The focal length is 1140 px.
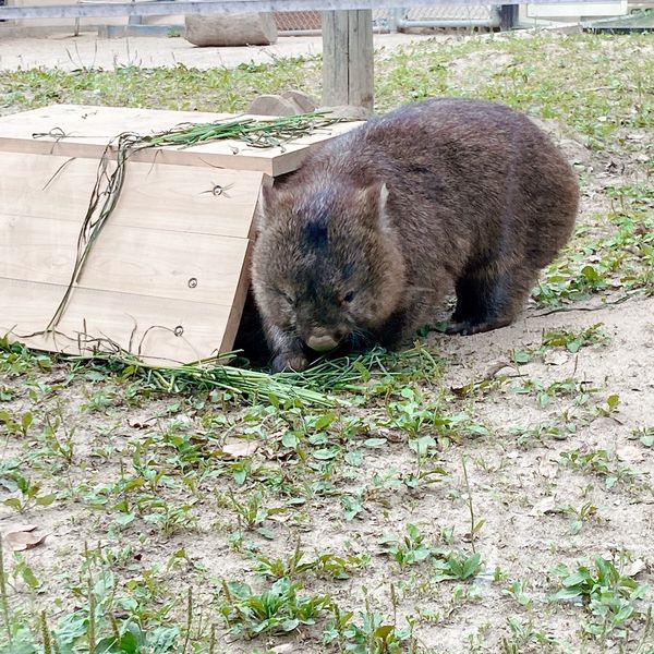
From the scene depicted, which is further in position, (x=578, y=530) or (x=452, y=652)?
(x=578, y=530)

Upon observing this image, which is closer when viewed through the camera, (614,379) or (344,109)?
(614,379)

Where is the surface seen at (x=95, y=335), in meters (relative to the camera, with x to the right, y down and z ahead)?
(-0.95, 0.03, 4.68)

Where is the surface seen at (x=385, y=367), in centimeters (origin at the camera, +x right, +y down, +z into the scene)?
(23, 16, 454)

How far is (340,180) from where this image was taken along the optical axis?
179 inches

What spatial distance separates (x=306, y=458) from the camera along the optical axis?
3641mm

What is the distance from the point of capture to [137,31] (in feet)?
47.0

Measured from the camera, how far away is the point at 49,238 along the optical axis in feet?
16.2

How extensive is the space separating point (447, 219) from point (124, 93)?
5006 millimetres

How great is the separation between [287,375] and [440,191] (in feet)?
3.53

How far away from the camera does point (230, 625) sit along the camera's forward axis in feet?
8.87

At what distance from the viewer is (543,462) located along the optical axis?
11.6 ft

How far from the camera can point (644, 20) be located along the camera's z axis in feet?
42.0

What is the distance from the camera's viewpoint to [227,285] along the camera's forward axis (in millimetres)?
4562

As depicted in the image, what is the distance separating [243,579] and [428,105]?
110 inches

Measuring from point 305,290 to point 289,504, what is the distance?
3.85 ft

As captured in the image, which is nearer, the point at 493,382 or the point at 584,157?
the point at 493,382

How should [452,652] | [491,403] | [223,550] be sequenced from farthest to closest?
[491,403], [223,550], [452,652]

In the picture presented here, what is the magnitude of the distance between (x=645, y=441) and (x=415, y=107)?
211cm

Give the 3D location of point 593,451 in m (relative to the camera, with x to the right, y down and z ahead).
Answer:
(0.83, 0.39, 3.56)

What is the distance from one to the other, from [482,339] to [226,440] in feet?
4.89

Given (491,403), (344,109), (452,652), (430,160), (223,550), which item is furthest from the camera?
(344,109)

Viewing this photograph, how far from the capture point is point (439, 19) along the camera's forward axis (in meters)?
13.9
